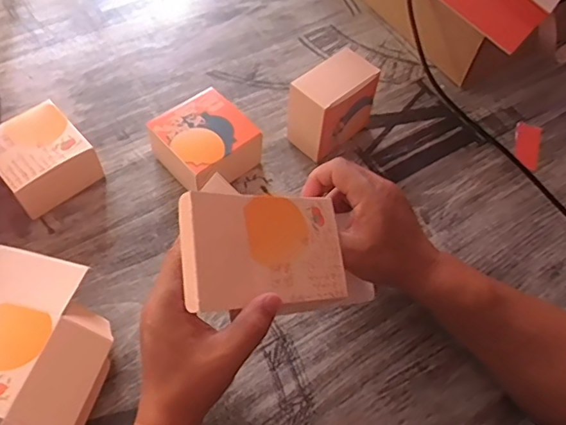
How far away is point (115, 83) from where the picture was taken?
632mm

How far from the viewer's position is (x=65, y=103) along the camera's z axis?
2.006 feet

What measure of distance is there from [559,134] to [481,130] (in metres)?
0.096

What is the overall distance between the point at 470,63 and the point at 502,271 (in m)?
0.261

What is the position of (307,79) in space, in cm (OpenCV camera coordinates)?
(2.5, -13.7, 52.8)

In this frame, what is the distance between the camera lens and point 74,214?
0.533 metres

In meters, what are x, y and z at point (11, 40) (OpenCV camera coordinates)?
(-0.354, -0.223, 0.668)

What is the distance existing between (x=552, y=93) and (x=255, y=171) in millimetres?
410

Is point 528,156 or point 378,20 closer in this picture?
point 528,156

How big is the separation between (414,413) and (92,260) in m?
0.333

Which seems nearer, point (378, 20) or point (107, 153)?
point (107, 153)

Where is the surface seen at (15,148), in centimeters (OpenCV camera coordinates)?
(-26.3, -6.3, 50.4)

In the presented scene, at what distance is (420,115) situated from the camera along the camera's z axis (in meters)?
0.628

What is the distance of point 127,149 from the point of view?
57.9 centimetres

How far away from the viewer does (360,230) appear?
42.8 cm

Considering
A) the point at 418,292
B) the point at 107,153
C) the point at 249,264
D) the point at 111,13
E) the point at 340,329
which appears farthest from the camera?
the point at 111,13

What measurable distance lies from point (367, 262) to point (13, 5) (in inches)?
23.92

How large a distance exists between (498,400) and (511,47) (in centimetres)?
37.7

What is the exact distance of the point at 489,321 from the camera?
1.374ft

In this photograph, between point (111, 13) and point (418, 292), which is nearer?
point (418, 292)

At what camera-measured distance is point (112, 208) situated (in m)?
0.536

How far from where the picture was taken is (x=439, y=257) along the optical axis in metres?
0.445

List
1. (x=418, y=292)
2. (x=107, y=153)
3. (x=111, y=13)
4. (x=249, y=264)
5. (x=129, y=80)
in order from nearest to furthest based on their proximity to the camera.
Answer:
(x=249, y=264) → (x=418, y=292) → (x=107, y=153) → (x=129, y=80) → (x=111, y=13)
